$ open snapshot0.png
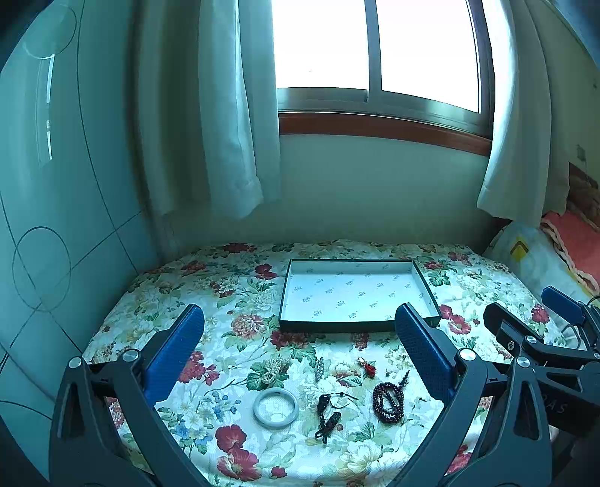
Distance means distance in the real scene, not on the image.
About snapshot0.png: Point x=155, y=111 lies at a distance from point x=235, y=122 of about 27.0 centimeters.
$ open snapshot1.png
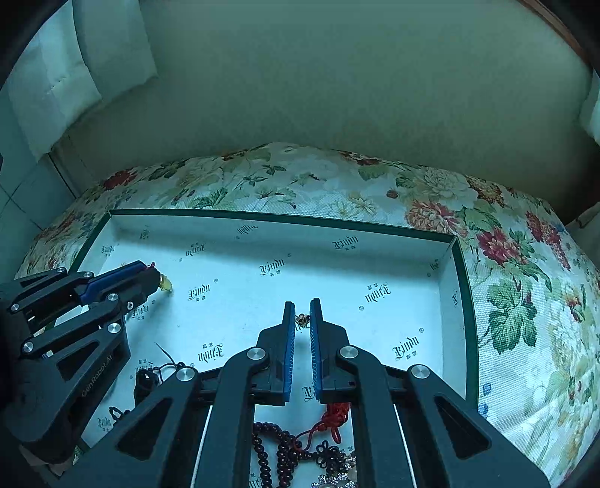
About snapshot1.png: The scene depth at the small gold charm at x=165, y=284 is 15.1 centimeters.
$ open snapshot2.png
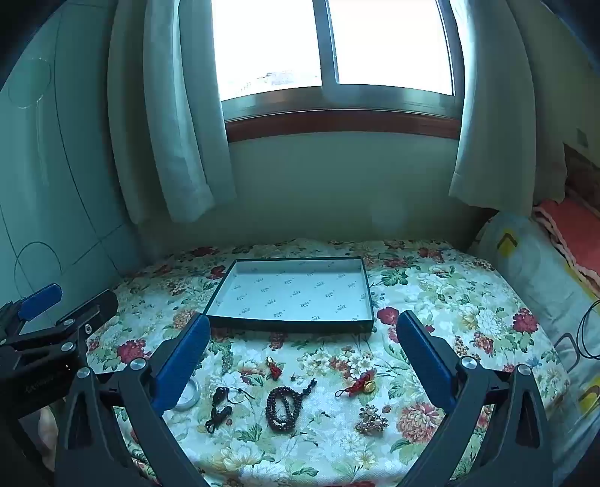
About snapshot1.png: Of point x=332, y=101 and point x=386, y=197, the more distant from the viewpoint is point x=332, y=101.
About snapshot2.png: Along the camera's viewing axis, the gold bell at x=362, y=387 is 29.4 centimeters out.
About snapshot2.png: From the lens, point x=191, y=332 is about 9.6 centimeters away.
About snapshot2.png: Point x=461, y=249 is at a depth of 77.9 centimeters.
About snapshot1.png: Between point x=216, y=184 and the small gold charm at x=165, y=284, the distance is 13.8 centimeters.
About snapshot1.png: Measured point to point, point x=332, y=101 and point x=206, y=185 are 21.0 centimeters apart.
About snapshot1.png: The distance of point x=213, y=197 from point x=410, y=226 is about 20.5 centimeters.
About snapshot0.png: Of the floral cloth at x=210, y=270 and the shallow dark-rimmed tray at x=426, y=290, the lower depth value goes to the shallow dark-rimmed tray.
